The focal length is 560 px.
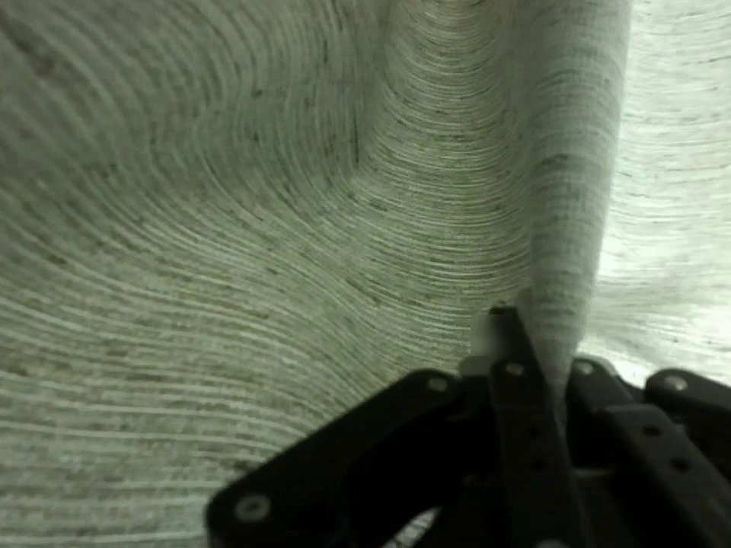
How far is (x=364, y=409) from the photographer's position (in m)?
0.11

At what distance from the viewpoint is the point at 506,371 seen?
0.12 m

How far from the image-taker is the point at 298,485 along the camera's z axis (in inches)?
3.65

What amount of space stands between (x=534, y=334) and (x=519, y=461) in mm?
63

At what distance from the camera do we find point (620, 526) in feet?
0.27

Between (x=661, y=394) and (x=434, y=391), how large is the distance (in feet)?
0.16

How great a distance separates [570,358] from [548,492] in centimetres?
5.7

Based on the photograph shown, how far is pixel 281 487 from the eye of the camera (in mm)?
92

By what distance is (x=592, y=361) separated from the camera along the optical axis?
0.13 metres

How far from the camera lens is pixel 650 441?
9.1 centimetres

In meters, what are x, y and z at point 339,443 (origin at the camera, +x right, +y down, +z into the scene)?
(-0.005, 0.031, 0.102)

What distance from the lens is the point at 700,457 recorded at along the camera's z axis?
8.7cm

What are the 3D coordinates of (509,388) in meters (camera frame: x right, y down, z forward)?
(0.031, 0.024, 0.116)

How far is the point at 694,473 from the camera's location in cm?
8.3

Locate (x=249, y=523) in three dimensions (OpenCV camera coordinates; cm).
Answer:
(-1.7, 3.7, 8.5)

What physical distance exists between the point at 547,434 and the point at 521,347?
1.79 inches
